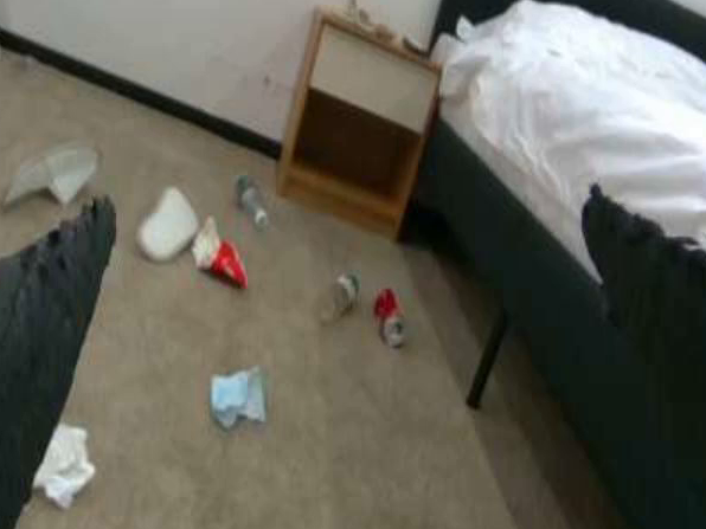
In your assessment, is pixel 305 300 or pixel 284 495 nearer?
pixel 284 495

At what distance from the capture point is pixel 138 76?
75.55 inches

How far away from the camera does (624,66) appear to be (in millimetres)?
1632

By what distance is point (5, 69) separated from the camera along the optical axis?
5.498 feet

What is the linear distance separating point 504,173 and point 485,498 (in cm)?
56.5

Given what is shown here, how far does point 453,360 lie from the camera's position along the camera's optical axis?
4.472 ft

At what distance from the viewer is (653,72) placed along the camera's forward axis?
5.431 ft

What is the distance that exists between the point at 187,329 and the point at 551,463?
29.08 inches

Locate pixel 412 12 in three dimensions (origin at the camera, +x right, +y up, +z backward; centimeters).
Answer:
(20.6, 65.7, -197.4)

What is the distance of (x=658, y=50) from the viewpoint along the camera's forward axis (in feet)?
5.659

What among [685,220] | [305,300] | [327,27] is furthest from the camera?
[327,27]

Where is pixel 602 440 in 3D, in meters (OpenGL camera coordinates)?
(0.398, -0.211, -0.965)

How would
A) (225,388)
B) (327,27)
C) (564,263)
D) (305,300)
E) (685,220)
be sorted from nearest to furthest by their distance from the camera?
(685,220) → (225,388) → (564,263) → (305,300) → (327,27)

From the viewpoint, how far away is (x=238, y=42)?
1.933 metres

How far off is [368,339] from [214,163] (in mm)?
747

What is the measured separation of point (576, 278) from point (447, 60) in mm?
794

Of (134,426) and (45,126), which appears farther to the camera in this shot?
(45,126)

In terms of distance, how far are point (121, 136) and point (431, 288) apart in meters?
0.963

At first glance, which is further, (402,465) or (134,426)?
(402,465)

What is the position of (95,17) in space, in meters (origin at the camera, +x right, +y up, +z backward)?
(-0.875, 0.631, -1.848)

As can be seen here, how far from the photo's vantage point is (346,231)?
1.738 metres

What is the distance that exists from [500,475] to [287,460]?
428 mm

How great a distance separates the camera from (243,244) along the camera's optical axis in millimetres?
1414
